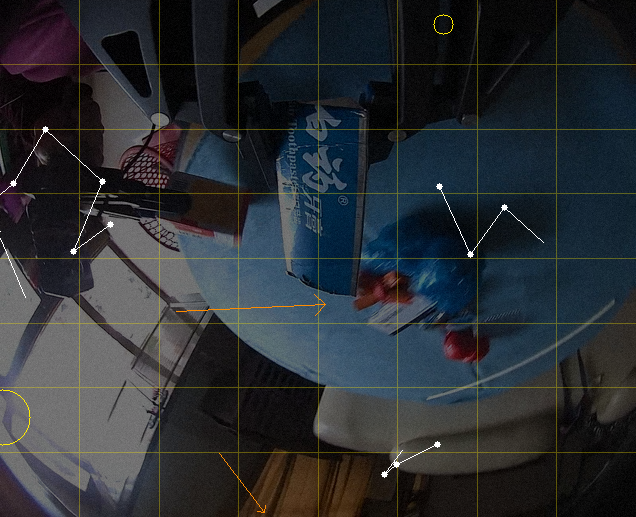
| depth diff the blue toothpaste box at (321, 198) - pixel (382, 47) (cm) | -3 |
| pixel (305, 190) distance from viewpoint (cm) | 10 |
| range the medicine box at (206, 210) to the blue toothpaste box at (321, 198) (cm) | 14 |
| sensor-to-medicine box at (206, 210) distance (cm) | 19 |
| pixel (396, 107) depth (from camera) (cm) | 7 |
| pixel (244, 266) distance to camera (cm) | 33 |
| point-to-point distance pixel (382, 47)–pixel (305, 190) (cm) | 13 |
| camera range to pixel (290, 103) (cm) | 8 |
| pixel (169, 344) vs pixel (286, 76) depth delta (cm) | 130 |
